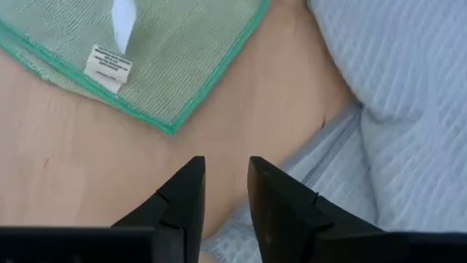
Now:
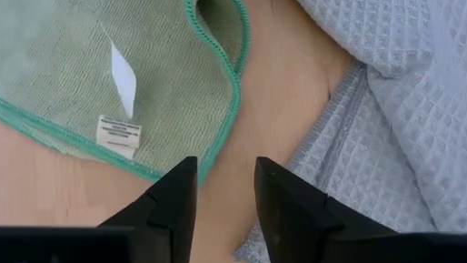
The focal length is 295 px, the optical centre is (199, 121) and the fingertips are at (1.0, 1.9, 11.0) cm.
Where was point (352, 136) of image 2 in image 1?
[334, 164]
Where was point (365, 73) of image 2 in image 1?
[360, 113]
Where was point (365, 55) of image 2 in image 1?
[366, 96]
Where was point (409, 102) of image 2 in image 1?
[392, 148]
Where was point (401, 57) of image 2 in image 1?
[395, 108]
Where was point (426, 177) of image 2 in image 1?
[388, 216]
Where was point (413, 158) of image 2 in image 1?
[381, 198]
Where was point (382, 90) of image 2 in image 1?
[371, 132]
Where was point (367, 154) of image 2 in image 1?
[342, 184]
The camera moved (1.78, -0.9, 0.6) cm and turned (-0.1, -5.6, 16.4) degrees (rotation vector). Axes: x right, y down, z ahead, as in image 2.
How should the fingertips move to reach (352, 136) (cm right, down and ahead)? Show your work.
Match in image 1: (334, 164)
Lens distortion: small
With the camera's turn undone = (334, 164) rotated by (0.1, 5.6, -16.4) degrees = (377, 120)
Parallax in x = 377 − 352 = 25 px
Pixels from centre = 377 − 199 = 178 px
Depth = (focal length × move right − pixels from centre × move ahead) / parallax = (295 × 1.78 − 178 × 0.6) / 25 = (525.1 − 106.8) / 25 = 418.3 / 25 = 16.7 cm
Right of the camera = (x − centre x) × depth / focal length = (352 − 199) × 16.7 / 295 = 8.7 cm
Down from the camera = (y − centre y) × depth / focal length = (136 − 121) × 16.7 / 295 = 0.8 cm
Offset = (right, down, depth) − fingertips = (8.7, 0.8, 16.7) − (1.0, 1.9, 11.0) = (7.7, -1.1, 5.7) cm
Between the fingers? no
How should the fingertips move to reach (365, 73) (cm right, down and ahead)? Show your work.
Match in image 1: (360, 113)
Lens distortion: small
With the camera's turn undone = (360, 113) rotated by (0.1, 5.6, -16.4) degrees = (390, 60)
Parallax in x = 390 − 365 = 25 px
Pixels from centre = 390 − 199 = 191 px
Depth = (focal length × move right − pixels from centre × move ahead) / parallax = (295 × 1.78 − 191 × 0.6) / 25 = (525.1 − 114.6) / 25 = 410.5 / 25 = 16.4 cm
Right of the camera = (x − centre x) × depth / focal length = (365 − 199) × 16.4 / 295 = 9.2 cm
Down from the camera = (y − centre y) × depth / focal length = (73 − 121) × 16.4 / 295 = -2.7 cm
Offset = (right, down, depth) − fingertips = (9.2, -2.7, 16.4) − (1.0, 1.9, 11.0) = (8.2, -4.6, 5.4) cm
Between the fingers? no
